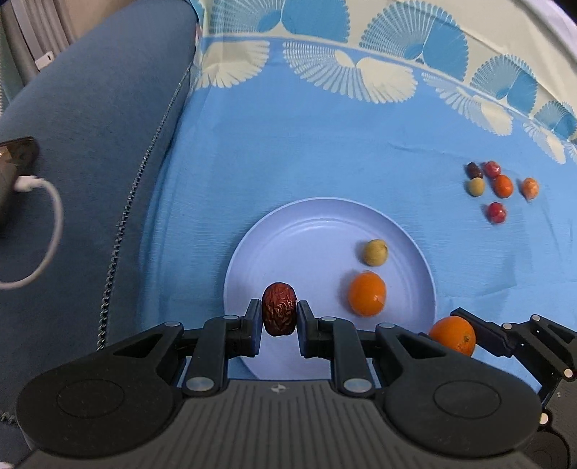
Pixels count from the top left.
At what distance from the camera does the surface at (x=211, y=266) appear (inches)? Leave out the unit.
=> 10.0
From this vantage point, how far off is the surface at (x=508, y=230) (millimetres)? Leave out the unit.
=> 299
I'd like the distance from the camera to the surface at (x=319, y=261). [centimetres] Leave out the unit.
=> 26.0
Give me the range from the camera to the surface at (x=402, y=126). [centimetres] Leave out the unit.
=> 37.4
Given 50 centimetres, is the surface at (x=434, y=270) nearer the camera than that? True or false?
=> true
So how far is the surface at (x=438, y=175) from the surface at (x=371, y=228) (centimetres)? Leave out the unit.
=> 17.1
